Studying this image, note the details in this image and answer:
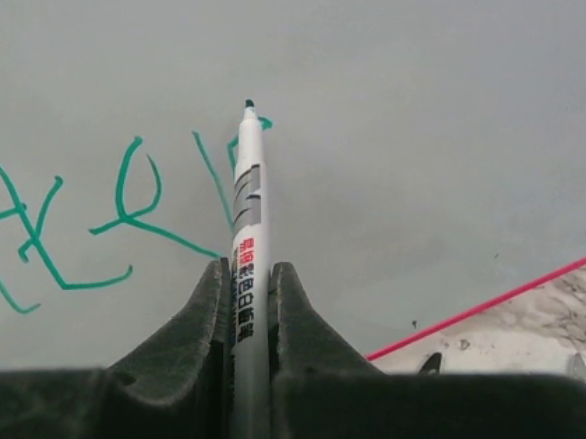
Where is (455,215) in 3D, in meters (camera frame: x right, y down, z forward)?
(0.085, -0.002, 0.289)

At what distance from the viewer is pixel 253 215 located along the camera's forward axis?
5.99 inches

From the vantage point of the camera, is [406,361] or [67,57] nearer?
[67,57]

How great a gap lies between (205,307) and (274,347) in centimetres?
2.0

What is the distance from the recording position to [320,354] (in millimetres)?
87

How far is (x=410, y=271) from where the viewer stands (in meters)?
0.303

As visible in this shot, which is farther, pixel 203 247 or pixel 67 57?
pixel 203 247

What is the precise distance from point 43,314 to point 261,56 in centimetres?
14.6

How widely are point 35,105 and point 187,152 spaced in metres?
0.058

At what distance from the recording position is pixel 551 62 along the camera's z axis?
0.818 ft

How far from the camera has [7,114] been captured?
18.7 centimetres

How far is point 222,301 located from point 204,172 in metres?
0.117

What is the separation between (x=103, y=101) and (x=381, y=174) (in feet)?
0.416

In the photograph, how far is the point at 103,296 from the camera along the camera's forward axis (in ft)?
0.800

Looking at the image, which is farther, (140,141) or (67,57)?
(140,141)

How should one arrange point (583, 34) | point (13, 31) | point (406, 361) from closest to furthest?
1. point (13, 31)
2. point (583, 34)
3. point (406, 361)

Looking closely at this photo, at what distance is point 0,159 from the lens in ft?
0.640

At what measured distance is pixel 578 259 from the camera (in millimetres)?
355

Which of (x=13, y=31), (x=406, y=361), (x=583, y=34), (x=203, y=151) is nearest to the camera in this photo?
(x=13, y=31)

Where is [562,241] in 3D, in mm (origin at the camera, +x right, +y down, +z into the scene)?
(165, 14, 337)

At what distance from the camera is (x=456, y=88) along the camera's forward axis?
0.789ft

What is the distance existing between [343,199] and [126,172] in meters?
0.100

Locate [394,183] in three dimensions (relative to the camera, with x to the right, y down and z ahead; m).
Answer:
(0.048, -0.017, 0.261)
